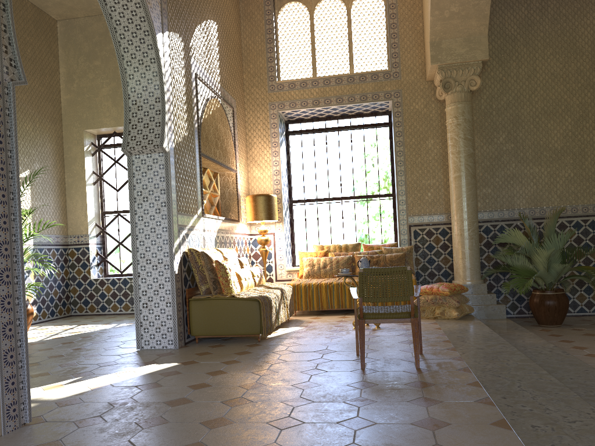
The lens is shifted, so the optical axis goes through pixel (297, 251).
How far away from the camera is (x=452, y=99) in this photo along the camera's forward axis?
1135 centimetres

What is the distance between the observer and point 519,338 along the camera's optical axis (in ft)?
28.1

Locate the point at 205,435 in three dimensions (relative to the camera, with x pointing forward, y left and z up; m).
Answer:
(4.15, 0.74, -1.49)

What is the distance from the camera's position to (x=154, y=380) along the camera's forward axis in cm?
609

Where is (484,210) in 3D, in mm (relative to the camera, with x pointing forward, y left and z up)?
(12085, -4402, 969)

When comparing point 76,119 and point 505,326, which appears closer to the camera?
point 505,326

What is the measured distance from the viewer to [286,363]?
665cm

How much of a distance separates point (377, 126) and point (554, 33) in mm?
4478

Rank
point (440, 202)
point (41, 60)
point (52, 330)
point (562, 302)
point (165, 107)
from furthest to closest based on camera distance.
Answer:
point (41, 60) → point (440, 202) → point (52, 330) → point (562, 302) → point (165, 107)

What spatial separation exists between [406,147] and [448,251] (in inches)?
106

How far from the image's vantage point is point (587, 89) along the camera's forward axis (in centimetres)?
1169

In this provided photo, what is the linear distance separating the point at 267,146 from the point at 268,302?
5.56m

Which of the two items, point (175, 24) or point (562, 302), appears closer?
point (175, 24)

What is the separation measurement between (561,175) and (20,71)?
11.1m

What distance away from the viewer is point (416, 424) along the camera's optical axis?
416 centimetres

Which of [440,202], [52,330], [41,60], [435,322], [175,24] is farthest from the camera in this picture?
[41,60]

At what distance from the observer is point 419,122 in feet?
40.4

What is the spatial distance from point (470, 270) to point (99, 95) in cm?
1042

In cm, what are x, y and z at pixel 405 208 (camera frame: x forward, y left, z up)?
(1239, -261, 103)

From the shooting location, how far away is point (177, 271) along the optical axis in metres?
8.26

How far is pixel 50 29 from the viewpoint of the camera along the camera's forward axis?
13.6 m

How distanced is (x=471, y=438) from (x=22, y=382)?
12.7 ft
